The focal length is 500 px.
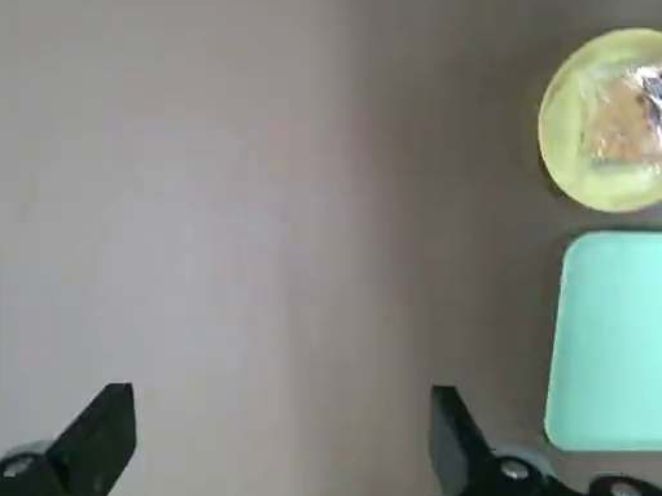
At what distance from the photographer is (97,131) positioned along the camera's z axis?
0.512 meters

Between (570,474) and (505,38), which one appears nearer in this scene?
(505,38)

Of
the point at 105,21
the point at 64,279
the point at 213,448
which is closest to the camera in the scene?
the point at 105,21

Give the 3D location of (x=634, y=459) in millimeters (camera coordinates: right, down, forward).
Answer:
(372, 259, 637)

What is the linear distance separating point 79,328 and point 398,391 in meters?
0.373

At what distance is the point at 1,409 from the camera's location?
22.68 inches

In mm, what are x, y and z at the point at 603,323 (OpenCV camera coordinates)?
(313, 86, 592)

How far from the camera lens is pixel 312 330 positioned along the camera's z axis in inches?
22.69

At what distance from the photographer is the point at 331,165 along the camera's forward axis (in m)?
0.535

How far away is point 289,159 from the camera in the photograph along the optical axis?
53.1cm

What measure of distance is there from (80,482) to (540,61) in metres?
0.555

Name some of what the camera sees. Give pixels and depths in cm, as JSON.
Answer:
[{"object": "green tray", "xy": [641, 339], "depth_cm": 60.0}, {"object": "yellow plate", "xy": [569, 145], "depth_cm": 54.2}]

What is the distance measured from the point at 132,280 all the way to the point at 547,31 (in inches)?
20.29

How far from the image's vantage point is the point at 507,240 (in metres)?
0.566

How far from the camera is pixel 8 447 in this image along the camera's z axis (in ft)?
1.926

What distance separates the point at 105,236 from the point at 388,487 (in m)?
0.449

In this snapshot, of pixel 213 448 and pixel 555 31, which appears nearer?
pixel 555 31

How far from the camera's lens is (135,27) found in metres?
0.492
